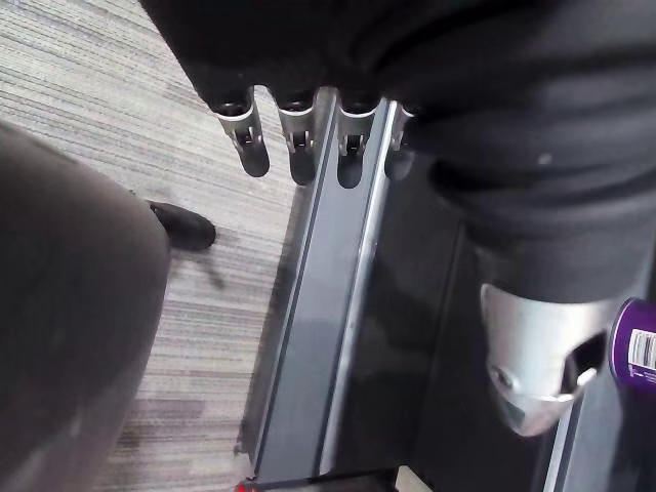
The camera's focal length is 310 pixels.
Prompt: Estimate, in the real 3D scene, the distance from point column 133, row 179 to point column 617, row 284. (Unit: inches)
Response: ~23.8 inches

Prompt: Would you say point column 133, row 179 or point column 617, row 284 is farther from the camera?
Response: point column 133, row 179

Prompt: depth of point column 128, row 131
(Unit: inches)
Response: ~19.8 inches

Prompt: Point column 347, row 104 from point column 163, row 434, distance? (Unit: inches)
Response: ~24.8 inches

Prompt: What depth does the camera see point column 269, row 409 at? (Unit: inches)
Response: ~18.4 inches

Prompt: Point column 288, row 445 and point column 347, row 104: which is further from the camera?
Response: point column 288, row 445

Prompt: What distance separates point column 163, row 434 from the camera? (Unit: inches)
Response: ~21.0 inches

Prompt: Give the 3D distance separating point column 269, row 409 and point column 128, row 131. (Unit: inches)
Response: ~19.4 inches

